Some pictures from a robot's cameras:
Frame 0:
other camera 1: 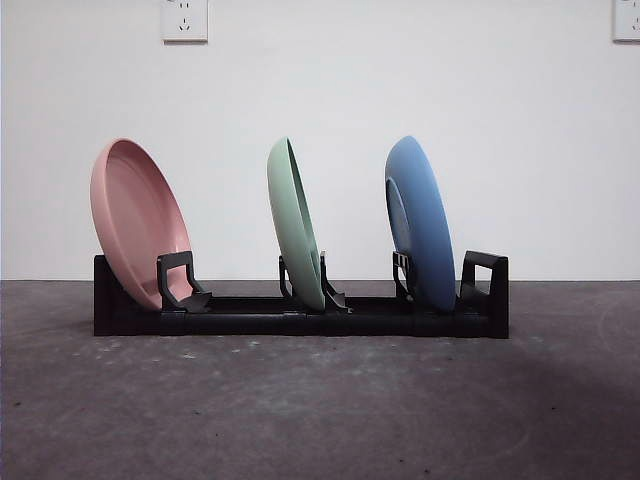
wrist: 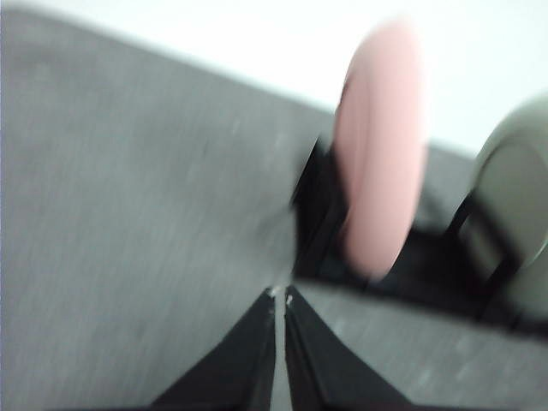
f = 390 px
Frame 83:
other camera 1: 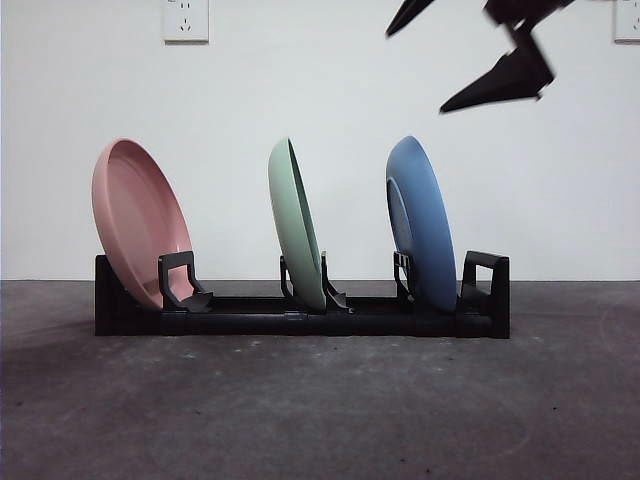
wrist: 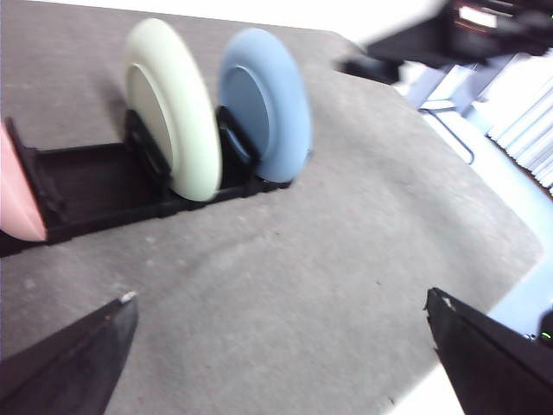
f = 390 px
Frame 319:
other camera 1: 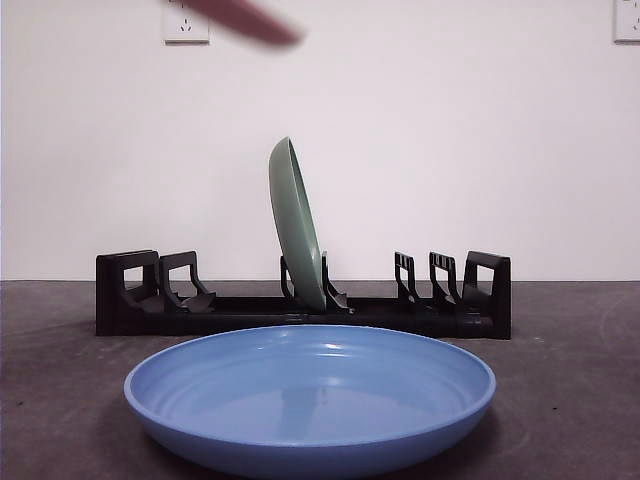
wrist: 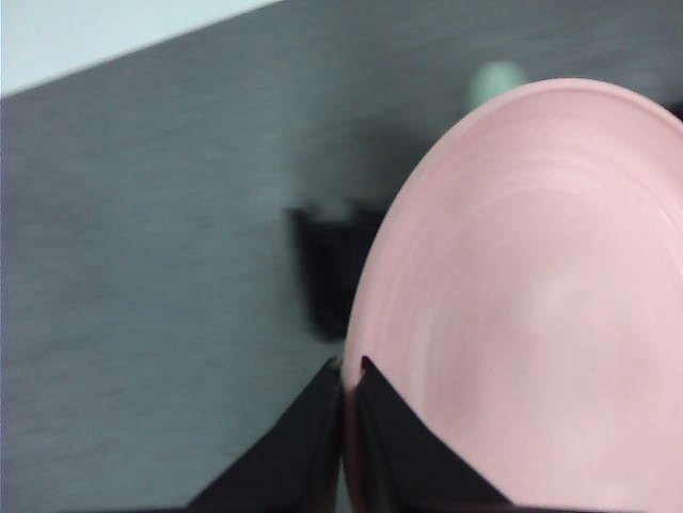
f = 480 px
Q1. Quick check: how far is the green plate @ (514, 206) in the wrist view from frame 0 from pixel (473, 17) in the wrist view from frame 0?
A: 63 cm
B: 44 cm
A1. B

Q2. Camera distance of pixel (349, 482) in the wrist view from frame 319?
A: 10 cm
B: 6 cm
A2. A

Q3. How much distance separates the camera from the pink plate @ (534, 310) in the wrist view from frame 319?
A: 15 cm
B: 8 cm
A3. A

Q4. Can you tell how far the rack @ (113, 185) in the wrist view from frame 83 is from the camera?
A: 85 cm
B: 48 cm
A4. B

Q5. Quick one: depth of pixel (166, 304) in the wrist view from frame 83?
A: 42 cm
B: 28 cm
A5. A

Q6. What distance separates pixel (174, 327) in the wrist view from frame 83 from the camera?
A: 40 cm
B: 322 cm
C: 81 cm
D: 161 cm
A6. A

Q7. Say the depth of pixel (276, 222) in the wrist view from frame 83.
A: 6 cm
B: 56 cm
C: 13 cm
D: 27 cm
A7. B

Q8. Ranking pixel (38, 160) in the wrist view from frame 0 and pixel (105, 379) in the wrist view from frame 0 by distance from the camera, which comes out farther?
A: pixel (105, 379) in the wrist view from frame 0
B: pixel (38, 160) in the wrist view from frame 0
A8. B

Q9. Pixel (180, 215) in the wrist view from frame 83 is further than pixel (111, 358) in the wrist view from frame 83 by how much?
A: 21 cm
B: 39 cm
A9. B

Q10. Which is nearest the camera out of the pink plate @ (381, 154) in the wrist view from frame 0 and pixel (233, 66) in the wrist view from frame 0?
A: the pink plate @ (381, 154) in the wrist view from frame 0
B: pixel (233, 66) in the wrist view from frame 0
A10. A

